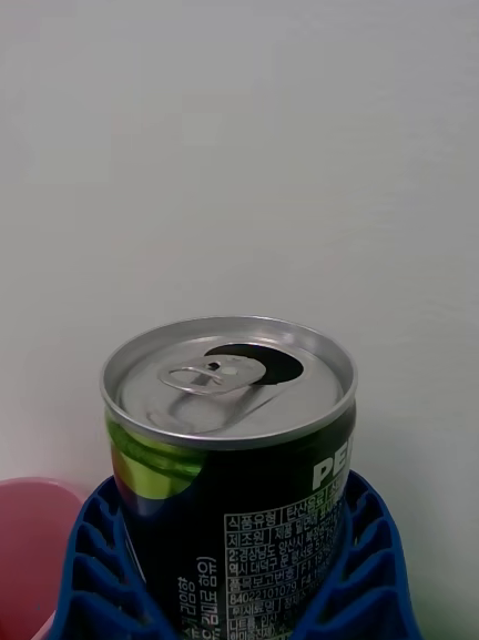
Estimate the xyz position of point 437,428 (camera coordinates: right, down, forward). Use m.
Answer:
(0.087, 0.048, 0.192)

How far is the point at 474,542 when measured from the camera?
0.201 m

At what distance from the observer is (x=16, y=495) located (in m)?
0.302

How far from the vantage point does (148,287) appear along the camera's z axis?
0.746 feet

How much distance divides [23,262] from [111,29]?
0.436ft

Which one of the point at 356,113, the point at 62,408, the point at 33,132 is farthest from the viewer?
the point at 62,408

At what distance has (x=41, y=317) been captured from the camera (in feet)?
0.869

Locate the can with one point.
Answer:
(236,469)

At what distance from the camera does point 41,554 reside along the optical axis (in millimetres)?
315

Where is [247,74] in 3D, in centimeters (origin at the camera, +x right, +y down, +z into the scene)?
(0.4, -10.4, 18.5)

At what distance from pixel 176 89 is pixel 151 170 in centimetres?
3.7

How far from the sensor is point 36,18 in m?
0.210

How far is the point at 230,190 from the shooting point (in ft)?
0.652

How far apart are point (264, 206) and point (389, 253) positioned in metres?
0.057

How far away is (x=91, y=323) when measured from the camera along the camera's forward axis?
248 mm

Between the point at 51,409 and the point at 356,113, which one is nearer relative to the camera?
the point at 356,113

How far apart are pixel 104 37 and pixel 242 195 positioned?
9.9 cm

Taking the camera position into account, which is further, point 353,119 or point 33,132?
point 33,132
